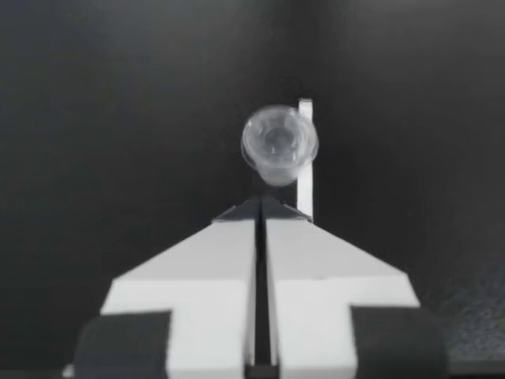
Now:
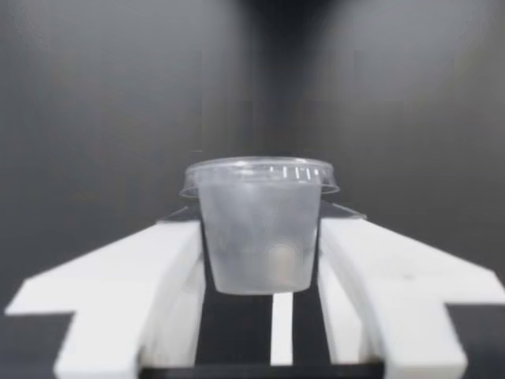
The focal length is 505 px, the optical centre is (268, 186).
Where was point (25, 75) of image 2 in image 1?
out of view
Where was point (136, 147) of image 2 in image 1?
[191, 31]
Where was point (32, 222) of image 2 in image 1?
[122, 89]
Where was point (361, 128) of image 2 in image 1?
[367, 10]
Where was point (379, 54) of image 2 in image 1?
out of view
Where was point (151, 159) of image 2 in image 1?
[203, 40]
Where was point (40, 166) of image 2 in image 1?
[121, 49]
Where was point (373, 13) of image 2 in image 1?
out of view
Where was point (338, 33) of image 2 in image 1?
out of view
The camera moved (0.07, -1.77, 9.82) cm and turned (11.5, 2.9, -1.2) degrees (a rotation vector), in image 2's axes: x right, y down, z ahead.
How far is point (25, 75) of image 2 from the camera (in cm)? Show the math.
In image 1: out of view, so can't triangulate
Depth by eye ≈ 32.1 cm
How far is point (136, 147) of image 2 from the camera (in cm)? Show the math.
In image 1: (191, 31)
Lens distortion: small
Corrected for the turn = (191, 31) rotated by (-11.5, -2.9, 1.2) degrees = (170, 134)
Parallax in x = 170 − 136 = 34 px
Pixels from centre = 170 − 268 = -98 px
Depth = (focal length × move right − pixels from centre × move ahead) ÷ parallax = (505 × 0.07 − (-98) × 9.82) ÷ 34 = (35.35 − (-962.36)) ÷ 34 = 997.71 ÷ 34 = 29.3 cm
